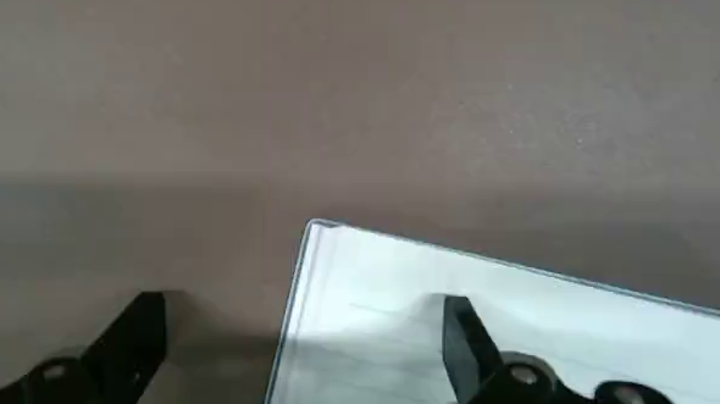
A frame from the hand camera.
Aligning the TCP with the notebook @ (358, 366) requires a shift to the right.
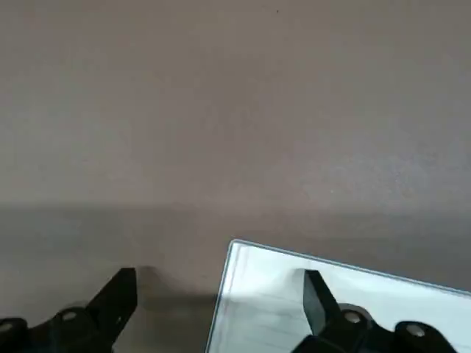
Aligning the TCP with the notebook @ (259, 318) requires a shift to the right.
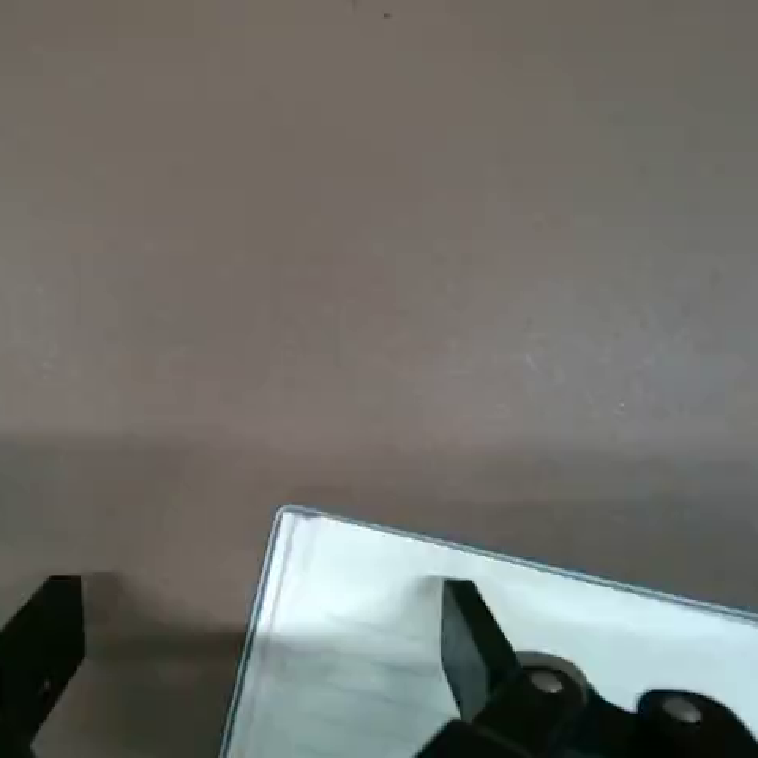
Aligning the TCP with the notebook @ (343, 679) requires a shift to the right.
